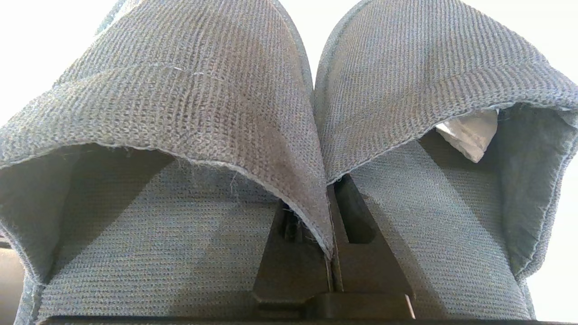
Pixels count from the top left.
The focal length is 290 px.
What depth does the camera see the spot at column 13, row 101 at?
roughly 0.463 m
